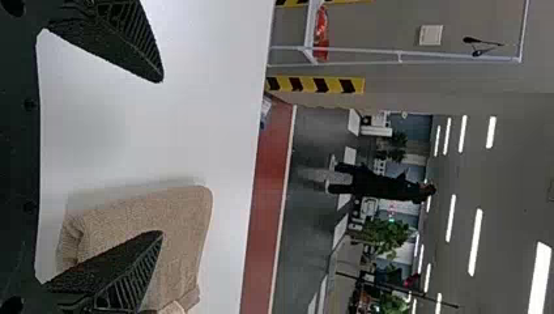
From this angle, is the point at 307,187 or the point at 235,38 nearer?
the point at 235,38

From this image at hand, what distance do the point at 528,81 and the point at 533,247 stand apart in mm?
2823

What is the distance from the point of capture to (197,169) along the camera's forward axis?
1.248ft

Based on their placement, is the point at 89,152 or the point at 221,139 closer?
the point at 89,152

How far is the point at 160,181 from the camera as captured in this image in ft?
1.059

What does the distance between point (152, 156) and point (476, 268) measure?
251.01 inches

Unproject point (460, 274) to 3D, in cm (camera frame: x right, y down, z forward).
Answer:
(387.4, 249.7, 591.5)

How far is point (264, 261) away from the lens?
2970 millimetres

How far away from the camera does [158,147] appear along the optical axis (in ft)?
1.028

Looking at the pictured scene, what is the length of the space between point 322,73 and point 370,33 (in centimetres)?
40.8

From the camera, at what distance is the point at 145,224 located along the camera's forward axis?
0.290m

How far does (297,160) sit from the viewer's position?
3490 mm

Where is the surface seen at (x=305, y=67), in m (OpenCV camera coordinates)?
(0.202, -0.639, 2.046)

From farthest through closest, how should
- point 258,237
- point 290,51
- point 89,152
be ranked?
1. point 258,237
2. point 290,51
3. point 89,152

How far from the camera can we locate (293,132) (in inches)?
126.60

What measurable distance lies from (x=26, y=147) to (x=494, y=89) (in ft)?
6.755

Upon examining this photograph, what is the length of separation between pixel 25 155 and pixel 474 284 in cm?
656.9

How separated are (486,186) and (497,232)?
3.470 ft

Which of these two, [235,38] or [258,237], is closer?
[235,38]

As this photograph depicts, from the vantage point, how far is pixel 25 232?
9.6 cm

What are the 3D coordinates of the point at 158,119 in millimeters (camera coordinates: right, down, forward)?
(-129, -39, 308)

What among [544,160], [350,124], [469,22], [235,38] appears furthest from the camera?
[350,124]

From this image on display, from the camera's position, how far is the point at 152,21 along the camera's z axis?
28.3 cm
